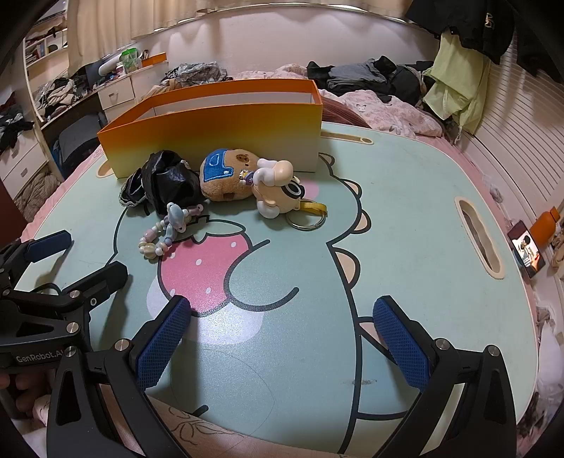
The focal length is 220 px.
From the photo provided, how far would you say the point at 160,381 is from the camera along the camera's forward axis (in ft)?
0.271

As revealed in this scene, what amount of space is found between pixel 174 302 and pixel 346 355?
0.091 m

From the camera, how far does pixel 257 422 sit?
0.241ft

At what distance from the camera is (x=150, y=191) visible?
13.3 centimetres

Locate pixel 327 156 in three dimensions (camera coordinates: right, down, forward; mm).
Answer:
(49, -84, 215)

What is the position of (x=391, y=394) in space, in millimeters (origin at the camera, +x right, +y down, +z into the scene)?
(57, 81, 78)

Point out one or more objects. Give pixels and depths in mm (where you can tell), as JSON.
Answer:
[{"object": "phone", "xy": [527, 252]}, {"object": "pastel bead bracelet", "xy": [169, 229]}, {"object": "black lace-trimmed cloth", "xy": [166, 183]}, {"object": "orange box", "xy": [219, 130], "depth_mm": 162}, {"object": "cream figure keychain", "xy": [279, 194], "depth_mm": 135}, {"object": "mint cartoon table", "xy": [405, 218], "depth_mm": 158}]

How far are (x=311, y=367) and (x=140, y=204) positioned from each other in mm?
191

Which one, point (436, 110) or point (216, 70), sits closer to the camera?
point (436, 110)

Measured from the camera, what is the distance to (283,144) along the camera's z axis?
0.172 meters

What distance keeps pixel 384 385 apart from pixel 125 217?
0.230 m

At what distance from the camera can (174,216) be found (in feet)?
0.419

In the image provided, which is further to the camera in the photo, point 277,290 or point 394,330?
point 277,290

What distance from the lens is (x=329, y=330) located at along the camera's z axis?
0.344ft

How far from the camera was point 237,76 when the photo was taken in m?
0.987

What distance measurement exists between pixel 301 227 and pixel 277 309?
62mm

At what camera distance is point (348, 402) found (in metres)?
0.079

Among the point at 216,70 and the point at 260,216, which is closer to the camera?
the point at 260,216
